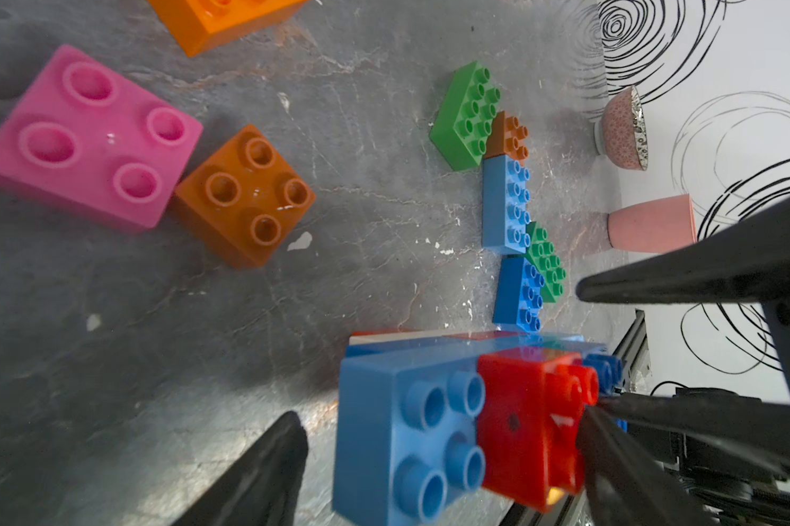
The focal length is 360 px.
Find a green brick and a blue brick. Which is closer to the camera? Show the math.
Green brick: pixel (461, 131), depth ≈ 21.1 cm
Blue brick: pixel (507, 195), depth ≈ 25.1 cm
Depths: 21.1 < 25.1
Answer: green brick
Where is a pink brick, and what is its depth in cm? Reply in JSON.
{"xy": [90, 148], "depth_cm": 8.4}
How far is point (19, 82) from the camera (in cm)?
8.9
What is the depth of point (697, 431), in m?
0.094
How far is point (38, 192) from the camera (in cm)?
8.0
